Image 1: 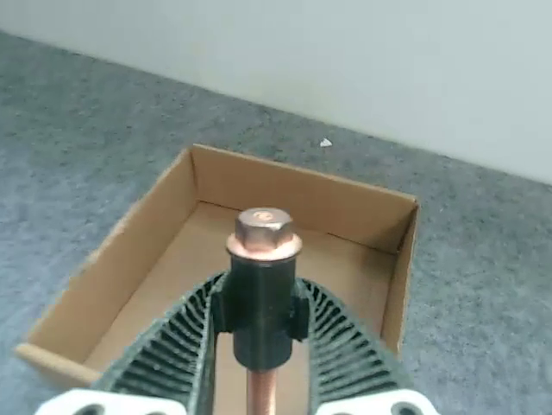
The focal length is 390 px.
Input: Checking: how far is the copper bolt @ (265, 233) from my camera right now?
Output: roughly 9.8 cm
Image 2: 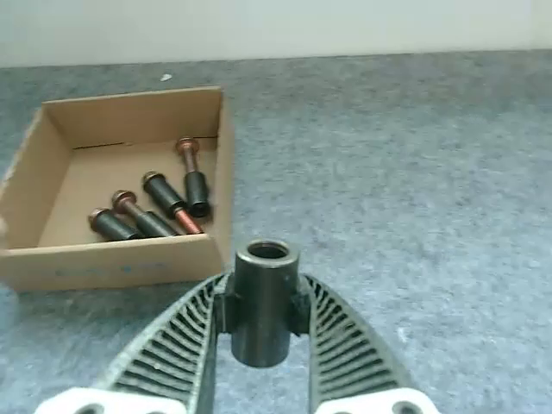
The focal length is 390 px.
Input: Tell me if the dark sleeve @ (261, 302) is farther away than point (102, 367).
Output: no
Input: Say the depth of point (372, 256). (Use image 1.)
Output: roughly 26.1 cm
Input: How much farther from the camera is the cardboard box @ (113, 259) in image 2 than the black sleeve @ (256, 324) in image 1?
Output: 13.2 cm
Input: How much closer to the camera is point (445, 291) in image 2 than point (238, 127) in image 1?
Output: 11.2 cm
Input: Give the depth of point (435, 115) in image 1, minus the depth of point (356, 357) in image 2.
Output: 23.6 cm
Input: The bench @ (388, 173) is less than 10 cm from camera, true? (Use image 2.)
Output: no
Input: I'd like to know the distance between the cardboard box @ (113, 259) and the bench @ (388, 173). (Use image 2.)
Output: roughly 21.4 cm
